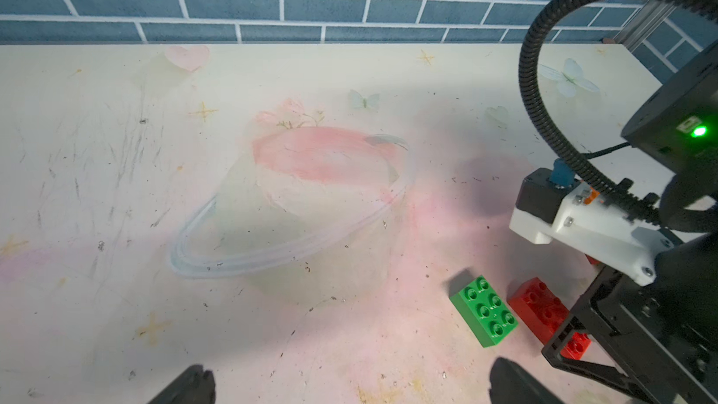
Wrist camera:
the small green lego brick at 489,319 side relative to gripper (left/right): right
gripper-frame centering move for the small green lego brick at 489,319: right: 119 mm / down: 110 mm
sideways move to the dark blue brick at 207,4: left: 182 mm
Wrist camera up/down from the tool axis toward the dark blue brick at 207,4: up
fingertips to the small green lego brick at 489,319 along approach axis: 119 mm
